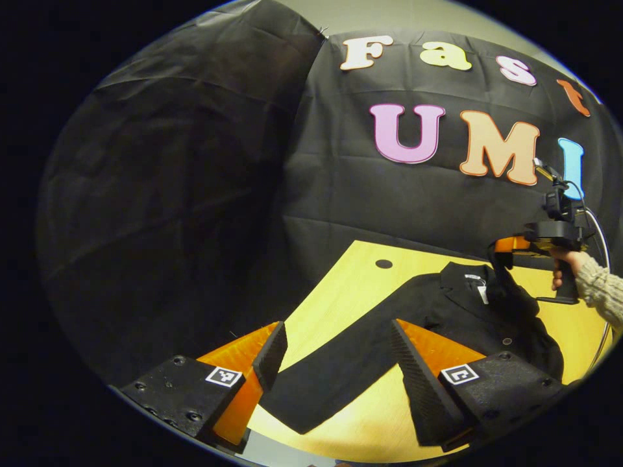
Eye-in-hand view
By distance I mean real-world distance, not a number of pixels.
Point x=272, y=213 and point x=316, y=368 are 0.685 metres apart.
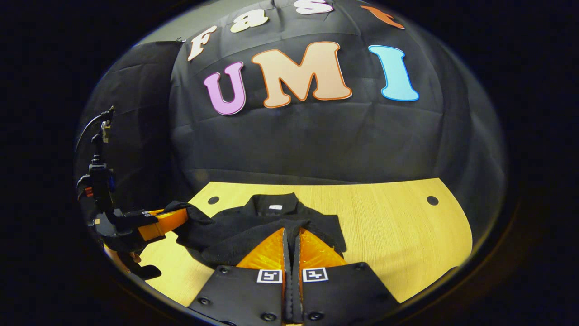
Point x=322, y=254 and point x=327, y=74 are 0.590 metres apart.
